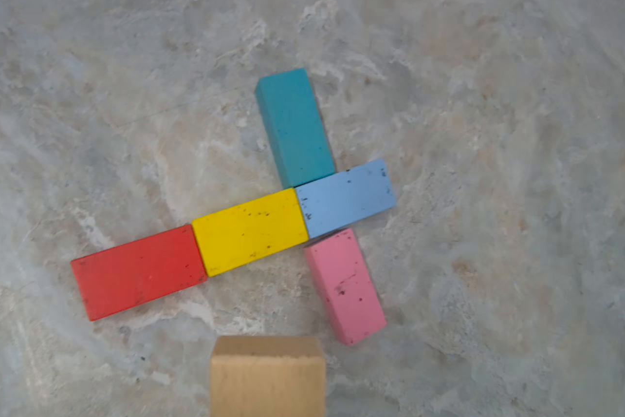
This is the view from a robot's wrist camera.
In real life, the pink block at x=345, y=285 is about 2.4 inches long.
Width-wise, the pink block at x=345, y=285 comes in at 1.2 inches.
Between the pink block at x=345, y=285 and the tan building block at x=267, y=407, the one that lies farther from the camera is the pink block.
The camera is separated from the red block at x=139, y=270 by 6.5 inches.
